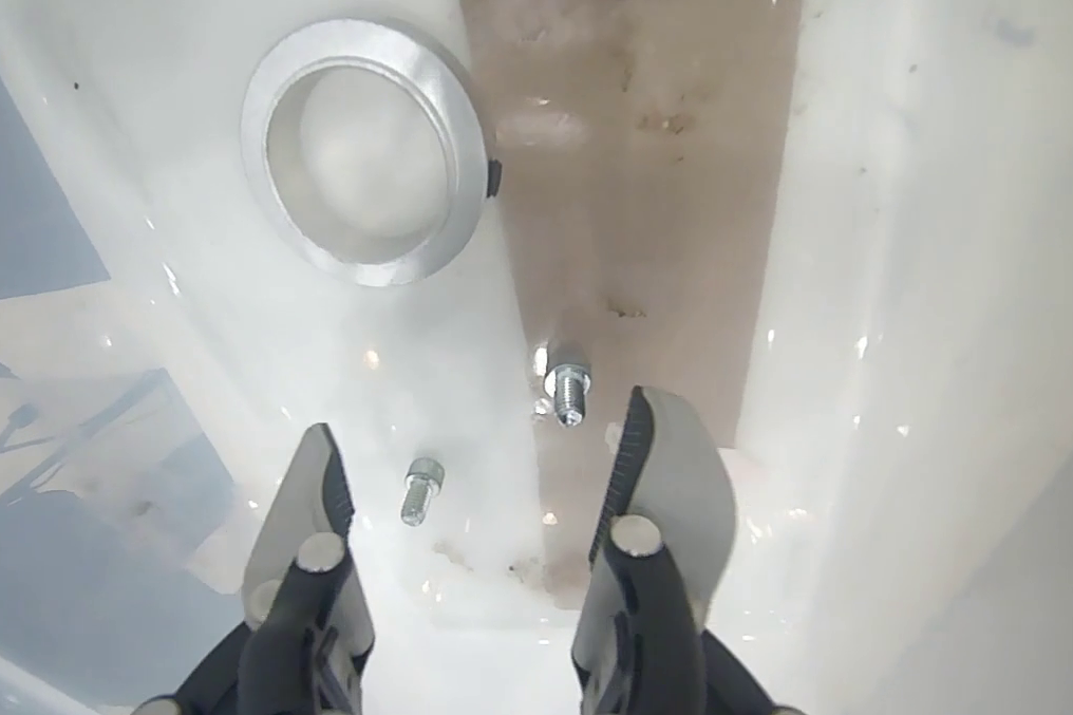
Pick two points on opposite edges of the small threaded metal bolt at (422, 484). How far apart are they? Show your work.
True size: about 2.3 cm
Edge pixels: (408, 524), (432, 458)
Size in the image = sqrt((432 - 408)^2 + (524 - 458)^2) = 70 px
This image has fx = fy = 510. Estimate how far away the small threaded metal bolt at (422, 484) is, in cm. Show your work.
Depth = focal length * true size / size in the image = 510 * 2.3 / 70 = 16.8 cm
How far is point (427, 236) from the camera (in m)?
0.112
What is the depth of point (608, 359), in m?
0.138
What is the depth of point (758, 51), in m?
0.090
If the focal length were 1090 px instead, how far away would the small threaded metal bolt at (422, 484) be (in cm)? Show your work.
Depth = focal length * true size / size in the image = 1090 * 2.3 / 70 = 35.8 cm
